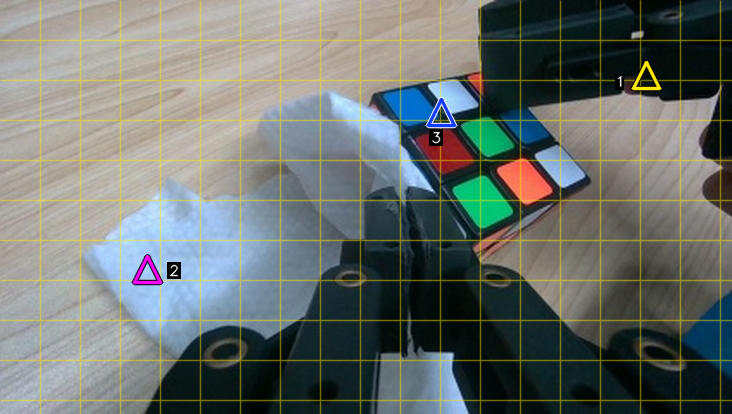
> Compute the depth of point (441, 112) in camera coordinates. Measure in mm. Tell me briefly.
Around 129 mm.
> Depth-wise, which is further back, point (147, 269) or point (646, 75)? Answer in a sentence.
Point (147, 269) lies farther out.
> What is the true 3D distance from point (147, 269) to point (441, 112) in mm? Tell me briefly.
Just about 113 mm.
